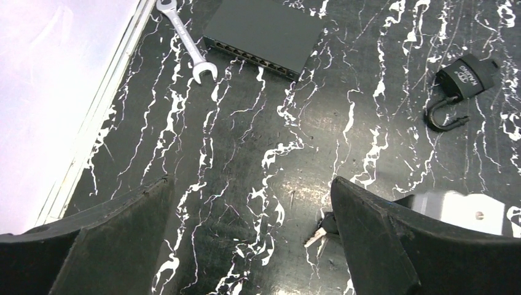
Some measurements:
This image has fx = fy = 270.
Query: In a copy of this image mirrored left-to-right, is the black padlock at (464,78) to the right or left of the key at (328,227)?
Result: Left.
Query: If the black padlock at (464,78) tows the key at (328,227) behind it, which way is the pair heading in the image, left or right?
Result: Right.
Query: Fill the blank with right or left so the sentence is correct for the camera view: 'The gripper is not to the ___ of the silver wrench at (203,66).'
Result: Left.
